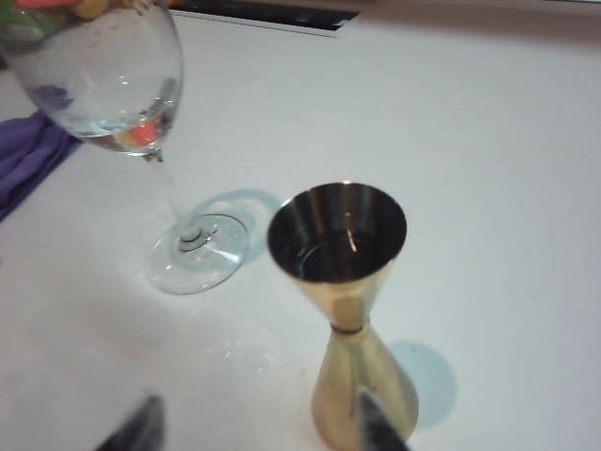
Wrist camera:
Pixel (393, 99) closer than 550 mm to the lens? True or false? true
Compute the depth of pixel (325, 322) in camera coordinates. 261 mm
How far off is pixel (535, 227) from pixel (325, 322)? 147 mm
how far is it pixel (288, 274) to pixel (272, 309) 144 mm
Find out if pixel (272, 309) is farther than 200 mm from the camera
True or false? true
How far from pixel (405, 255) is pixel (402, 59)? 277 mm
Can you tell me whether pixel (535, 227) or pixel (402, 59) is closer to the camera? pixel (535, 227)
